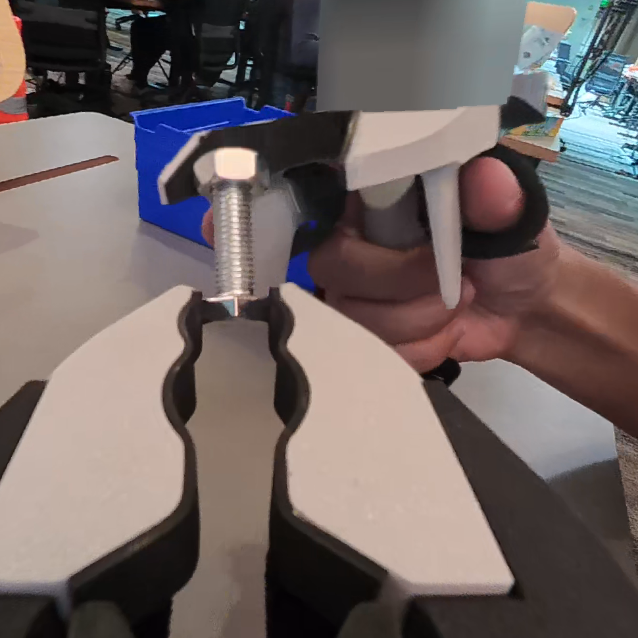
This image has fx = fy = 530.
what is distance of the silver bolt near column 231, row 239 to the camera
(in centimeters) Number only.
12.6
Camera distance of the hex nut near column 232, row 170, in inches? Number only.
5.0
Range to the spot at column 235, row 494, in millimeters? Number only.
273
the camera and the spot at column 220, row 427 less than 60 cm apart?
Yep
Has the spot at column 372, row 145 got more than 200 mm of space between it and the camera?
Nope
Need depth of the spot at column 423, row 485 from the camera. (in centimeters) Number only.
7.7
